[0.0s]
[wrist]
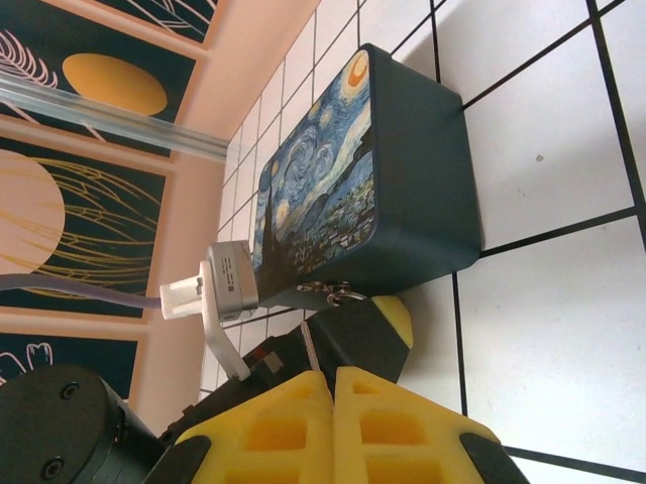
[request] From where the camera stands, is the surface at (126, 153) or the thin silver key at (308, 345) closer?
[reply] The thin silver key at (308, 345)
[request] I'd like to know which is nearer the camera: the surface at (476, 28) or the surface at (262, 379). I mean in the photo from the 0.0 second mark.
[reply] The surface at (262, 379)
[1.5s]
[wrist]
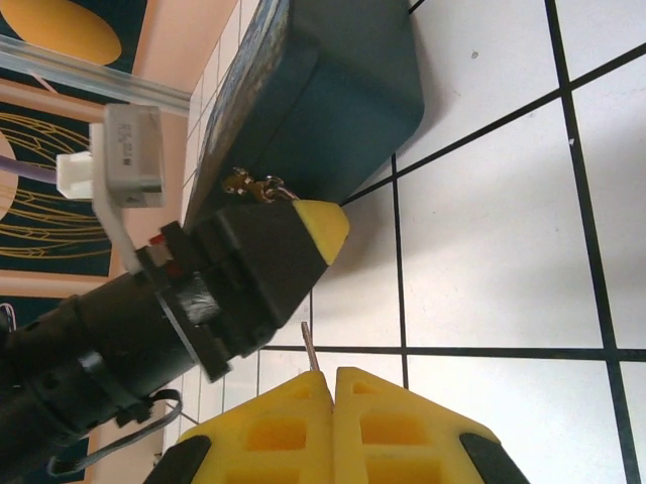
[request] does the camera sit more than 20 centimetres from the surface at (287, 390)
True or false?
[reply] False
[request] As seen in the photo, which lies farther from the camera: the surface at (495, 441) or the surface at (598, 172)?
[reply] The surface at (598, 172)
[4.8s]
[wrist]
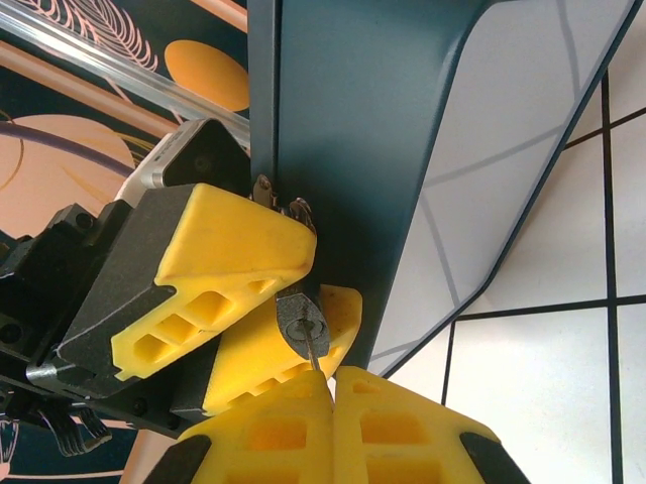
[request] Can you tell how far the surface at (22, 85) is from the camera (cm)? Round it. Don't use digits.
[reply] Seventy-one centimetres
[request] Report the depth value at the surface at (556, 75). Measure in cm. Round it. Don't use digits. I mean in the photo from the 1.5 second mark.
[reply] Sixteen centimetres
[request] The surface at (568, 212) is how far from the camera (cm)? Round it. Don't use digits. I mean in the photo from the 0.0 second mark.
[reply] Nineteen centimetres
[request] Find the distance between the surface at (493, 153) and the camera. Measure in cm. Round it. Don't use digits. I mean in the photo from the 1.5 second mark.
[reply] Eighteen centimetres
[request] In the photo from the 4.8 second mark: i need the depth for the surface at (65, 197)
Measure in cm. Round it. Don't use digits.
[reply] Seventy centimetres
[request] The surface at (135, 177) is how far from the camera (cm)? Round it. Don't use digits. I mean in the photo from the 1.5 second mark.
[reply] Eighteen centimetres
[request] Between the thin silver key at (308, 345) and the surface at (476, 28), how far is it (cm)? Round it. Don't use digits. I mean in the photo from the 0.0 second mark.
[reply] Twenty-three centimetres
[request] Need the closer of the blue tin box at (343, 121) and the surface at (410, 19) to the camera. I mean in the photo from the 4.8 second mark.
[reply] The surface at (410, 19)
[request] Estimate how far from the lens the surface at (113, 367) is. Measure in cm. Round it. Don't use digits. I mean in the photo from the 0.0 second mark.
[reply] Seventy-two centimetres
